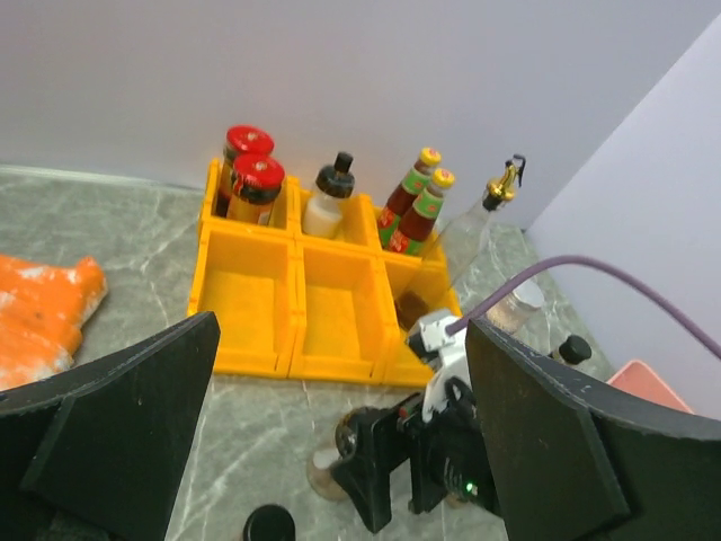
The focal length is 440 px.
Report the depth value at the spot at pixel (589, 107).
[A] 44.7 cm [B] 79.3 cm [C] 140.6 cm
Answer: [B] 79.3 cm
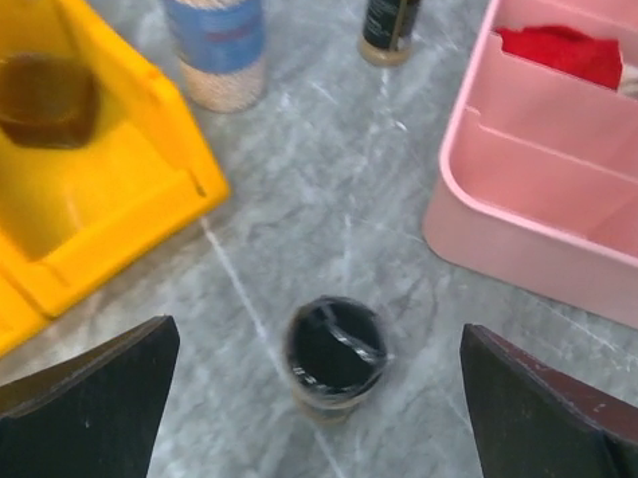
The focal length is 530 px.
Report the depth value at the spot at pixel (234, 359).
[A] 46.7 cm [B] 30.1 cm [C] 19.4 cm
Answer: [B] 30.1 cm
